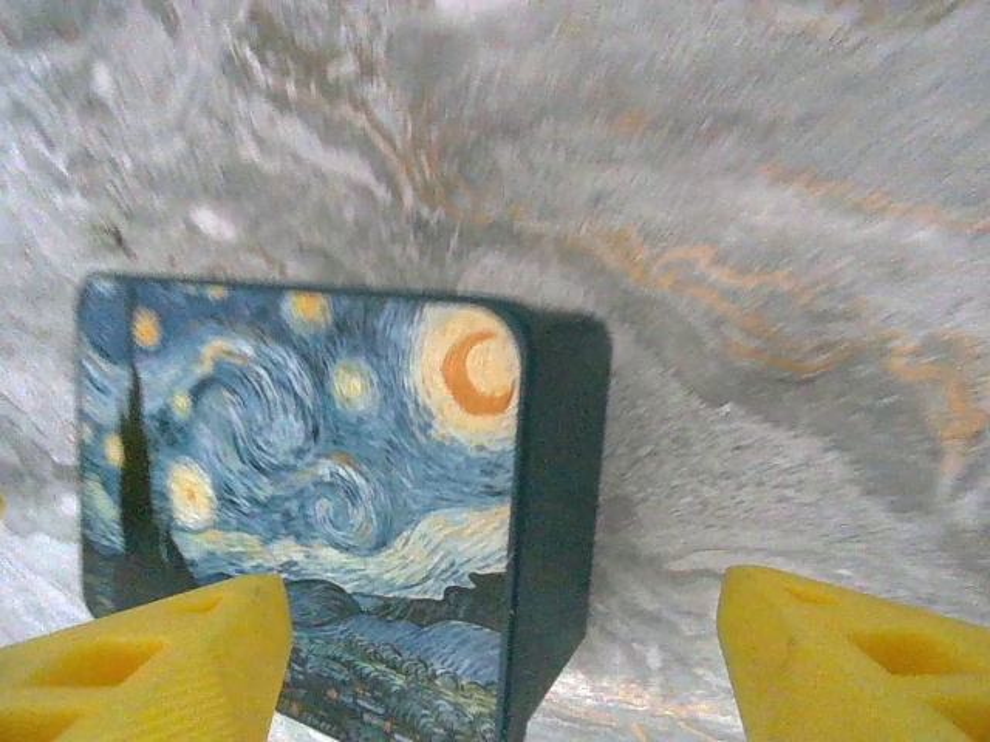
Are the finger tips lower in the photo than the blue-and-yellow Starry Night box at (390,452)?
Yes.
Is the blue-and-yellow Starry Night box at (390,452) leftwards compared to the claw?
Yes.
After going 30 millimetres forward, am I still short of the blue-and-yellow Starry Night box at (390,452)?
Yes.
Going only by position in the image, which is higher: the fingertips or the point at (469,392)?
The point at (469,392).
